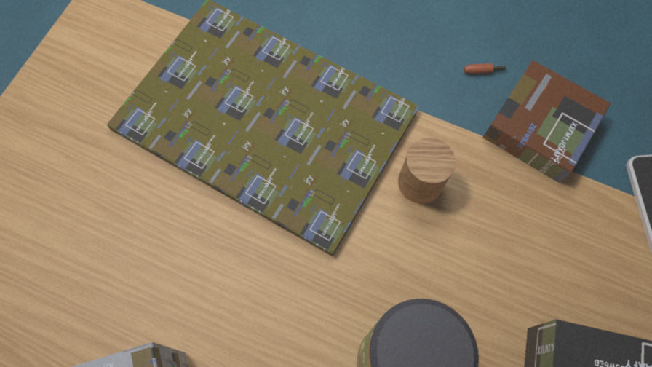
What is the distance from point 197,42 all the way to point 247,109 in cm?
8.8

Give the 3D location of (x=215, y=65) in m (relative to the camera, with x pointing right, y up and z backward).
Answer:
(-0.104, 0.111, -0.529)

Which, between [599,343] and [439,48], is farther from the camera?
[439,48]

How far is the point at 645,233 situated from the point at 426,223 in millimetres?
191

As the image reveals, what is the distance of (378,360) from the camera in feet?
1.090

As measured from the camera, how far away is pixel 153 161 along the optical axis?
50.6cm

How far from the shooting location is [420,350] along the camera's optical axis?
335mm

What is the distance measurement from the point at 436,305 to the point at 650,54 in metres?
0.388

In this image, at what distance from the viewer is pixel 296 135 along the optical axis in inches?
19.87

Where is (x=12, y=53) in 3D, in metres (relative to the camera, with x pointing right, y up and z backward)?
(-0.305, 0.126, -0.545)

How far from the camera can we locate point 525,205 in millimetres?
497

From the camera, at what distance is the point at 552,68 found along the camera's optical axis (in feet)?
1.800

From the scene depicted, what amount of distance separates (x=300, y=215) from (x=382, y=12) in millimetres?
234

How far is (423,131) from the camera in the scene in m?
0.521

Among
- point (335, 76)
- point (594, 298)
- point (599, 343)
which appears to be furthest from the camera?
point (335, 76)

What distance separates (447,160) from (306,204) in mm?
124

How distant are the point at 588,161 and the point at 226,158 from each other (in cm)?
32.9

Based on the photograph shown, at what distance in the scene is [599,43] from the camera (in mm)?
560

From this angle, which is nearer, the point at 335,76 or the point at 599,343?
the point at 599,343

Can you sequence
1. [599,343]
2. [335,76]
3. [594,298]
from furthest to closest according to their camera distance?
[335,76], [594,298], [599,343]

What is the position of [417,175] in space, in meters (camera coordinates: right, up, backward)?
(0.073, 0.006, -0.450)

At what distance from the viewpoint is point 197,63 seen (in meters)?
0.529
